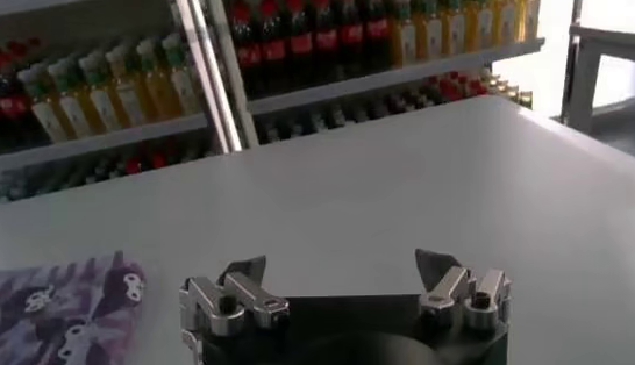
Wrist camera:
Looking through the camera, the white table at (x=421, y=193) is about 0.396 meters away.
Looking through the camera, the point at (x=508, y=49) is about 1.071 meters away.
Looking through the camera, the point at (x=513, y=170) is about 0.400 meters away.
Looking through the camera, the point at (x=282, y=206) is about 0.423 meters away.
